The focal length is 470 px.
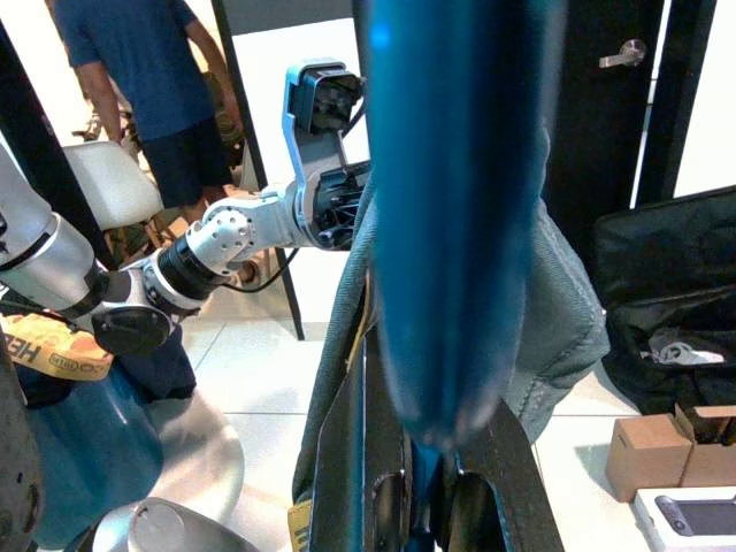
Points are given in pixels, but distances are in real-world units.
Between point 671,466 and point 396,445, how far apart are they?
43.15 inches

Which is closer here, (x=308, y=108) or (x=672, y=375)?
(x=308, y=108)

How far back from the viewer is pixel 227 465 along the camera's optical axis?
2.468 feet

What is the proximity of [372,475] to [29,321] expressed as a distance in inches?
26.22

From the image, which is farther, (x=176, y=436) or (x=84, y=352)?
(x=176, y=436)

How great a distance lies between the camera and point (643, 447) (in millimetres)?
898

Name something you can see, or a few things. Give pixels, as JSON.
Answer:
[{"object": "blue shirt", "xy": [150, 68]}, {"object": "blue bar", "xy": [461, 231]}]

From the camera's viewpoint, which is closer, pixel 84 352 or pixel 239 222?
pixel 239 222

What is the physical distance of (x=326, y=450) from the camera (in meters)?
0.069

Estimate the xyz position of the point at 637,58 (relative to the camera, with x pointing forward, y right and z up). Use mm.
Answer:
(1076, 630, 485)

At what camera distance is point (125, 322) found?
418 mm

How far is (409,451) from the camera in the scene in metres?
0.068

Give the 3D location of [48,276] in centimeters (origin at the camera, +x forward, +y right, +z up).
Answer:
(35.2, -24.2, -0.8)

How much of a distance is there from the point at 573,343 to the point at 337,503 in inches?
3.00

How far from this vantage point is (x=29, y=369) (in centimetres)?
57.0

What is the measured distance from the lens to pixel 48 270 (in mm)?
350

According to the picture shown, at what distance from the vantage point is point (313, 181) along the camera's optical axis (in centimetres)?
35.5

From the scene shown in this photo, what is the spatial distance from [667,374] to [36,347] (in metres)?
1.183
